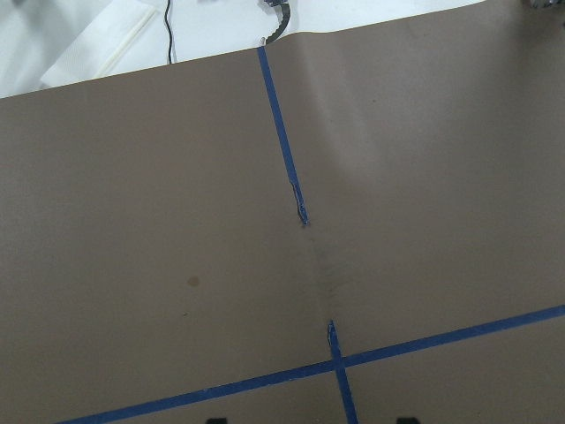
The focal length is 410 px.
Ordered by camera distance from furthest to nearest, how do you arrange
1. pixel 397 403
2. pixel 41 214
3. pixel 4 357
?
pixel 41 214
pixel 4 357
pixel 397 403

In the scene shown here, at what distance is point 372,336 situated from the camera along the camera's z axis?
41.8 centimetres

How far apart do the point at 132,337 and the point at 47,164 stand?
0.788 feet

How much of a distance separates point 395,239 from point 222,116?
25.7 cm

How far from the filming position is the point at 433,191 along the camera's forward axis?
468mm

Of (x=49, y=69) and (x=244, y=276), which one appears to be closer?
(x=244, y=276)

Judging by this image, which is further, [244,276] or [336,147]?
[336,147]

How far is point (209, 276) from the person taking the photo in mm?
445

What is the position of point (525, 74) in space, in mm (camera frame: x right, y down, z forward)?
(305, -176, 514)

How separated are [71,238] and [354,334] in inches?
12.96

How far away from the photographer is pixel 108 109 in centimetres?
52.1

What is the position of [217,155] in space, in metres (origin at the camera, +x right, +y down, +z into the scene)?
(-0.078, -0.070, 0.493)

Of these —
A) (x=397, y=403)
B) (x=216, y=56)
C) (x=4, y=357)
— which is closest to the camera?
(x=397, y=403)

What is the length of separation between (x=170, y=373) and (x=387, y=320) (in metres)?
0.227

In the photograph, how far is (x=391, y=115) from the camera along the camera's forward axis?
502 mm

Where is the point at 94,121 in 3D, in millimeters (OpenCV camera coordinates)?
(-236, -117, 516)

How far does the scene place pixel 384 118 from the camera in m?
0.501

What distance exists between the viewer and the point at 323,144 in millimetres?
493

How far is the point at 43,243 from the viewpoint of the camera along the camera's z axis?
46.5 cm

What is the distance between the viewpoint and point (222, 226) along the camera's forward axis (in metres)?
0.464

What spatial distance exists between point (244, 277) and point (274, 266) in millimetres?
35

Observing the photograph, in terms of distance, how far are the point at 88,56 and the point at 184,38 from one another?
0.160 metres

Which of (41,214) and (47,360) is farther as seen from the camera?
(41,214)
